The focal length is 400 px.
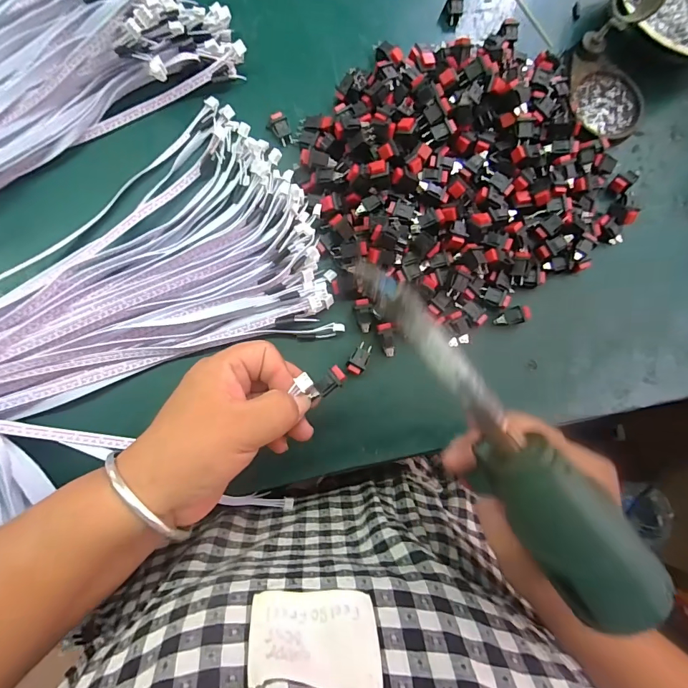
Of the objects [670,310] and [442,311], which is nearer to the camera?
[442,311]

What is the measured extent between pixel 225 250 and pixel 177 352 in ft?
0.27

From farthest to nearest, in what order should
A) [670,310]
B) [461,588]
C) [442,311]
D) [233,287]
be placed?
1. [670,310]
2. [442,311]
3. [233,287]
4. [461,588]

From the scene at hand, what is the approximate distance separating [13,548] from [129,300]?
0.15 metres

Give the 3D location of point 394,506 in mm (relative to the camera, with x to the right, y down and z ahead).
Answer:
(38, 126, 322)

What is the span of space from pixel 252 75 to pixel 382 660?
39.9 centimetres

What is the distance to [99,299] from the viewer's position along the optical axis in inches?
10.61

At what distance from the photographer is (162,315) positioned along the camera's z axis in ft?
0.92

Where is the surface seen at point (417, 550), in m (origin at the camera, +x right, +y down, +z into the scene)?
(0.041, 0.119, 0.241)

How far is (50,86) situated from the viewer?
279 mm

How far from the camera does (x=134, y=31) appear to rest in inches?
10.00

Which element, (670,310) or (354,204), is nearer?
(354,204)

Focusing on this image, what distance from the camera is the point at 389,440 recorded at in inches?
12.15

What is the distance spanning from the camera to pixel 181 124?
1.018ft

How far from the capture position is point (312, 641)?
0.18 meters

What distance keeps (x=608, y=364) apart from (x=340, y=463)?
0.750 feet

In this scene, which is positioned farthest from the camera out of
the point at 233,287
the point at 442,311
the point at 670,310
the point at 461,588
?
the point at 670,310

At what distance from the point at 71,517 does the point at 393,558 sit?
17.3 centimetres

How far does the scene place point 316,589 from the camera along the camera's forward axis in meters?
0.21

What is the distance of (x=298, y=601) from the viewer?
7.86 inches

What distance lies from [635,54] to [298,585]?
1.639 feet

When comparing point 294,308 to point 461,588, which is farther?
point 294,308

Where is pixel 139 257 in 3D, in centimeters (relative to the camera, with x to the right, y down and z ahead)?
(-15.1, -6.4, 28.5)
